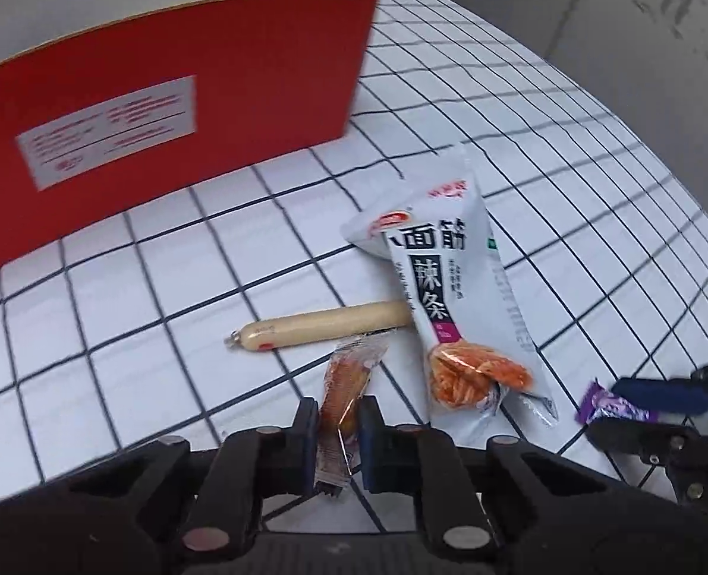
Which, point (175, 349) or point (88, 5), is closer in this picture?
point (175, 349)

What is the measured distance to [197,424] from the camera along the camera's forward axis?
160 millimetres

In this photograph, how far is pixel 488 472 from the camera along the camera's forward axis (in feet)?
0.285

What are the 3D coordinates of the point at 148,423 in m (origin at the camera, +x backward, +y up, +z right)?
(-0.155, -0.053, -0.080)

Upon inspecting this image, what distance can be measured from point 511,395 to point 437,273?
0.069 m

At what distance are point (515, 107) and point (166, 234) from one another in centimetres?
29.9

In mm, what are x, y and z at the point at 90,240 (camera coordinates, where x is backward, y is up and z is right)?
(-194, 25, -132)

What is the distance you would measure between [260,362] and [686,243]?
0.351 m

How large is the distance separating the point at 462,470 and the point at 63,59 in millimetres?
180

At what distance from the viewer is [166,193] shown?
8.60 inches

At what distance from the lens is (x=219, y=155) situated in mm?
220

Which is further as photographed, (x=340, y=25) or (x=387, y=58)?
(x=387, y=58)

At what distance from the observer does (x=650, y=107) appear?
4.744 feet

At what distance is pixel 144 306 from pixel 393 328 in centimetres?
11.3

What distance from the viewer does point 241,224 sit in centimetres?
21.7

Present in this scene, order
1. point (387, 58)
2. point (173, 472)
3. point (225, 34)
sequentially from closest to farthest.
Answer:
point (173, 472)
point (225, 34)
point (387, 58)

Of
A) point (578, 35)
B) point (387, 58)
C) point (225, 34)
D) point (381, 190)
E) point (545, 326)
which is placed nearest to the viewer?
point (225, 34)

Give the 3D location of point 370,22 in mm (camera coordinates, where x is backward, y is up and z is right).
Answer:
(-199, 136, 10)

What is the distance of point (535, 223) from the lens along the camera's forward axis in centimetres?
26.1

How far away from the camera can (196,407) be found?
163 millimetres

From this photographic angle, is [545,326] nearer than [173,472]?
No

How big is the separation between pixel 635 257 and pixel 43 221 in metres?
0.360

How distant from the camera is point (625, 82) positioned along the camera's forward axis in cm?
149.2
